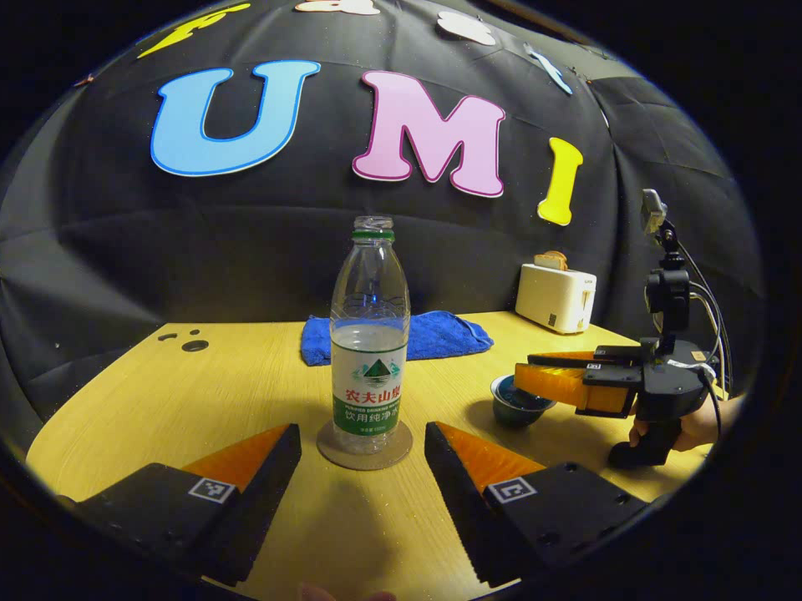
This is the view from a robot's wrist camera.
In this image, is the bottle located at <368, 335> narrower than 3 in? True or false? true
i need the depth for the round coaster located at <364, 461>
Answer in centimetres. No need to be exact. 21 cm
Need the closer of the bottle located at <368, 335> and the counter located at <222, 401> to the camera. the bottle
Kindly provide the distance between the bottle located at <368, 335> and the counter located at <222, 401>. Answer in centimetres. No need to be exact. 23 cm
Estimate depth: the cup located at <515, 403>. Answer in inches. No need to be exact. 9 in
